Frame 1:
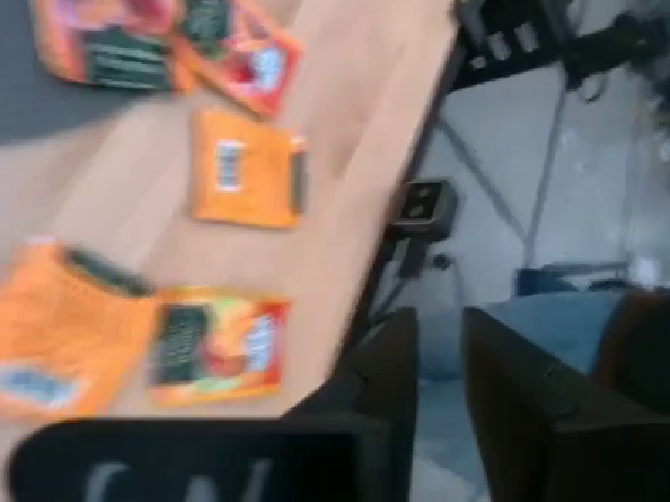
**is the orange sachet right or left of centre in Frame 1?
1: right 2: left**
2

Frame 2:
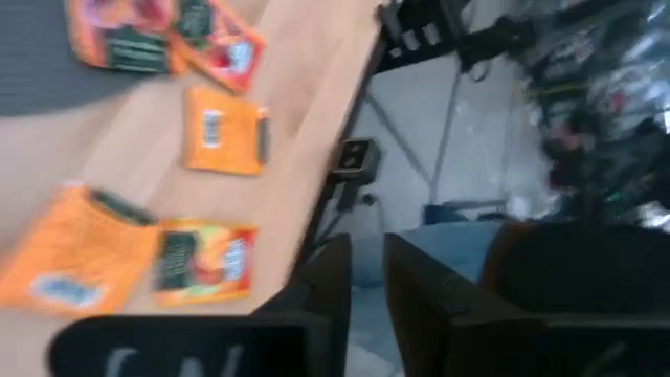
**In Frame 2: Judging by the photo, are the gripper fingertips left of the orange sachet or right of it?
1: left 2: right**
2

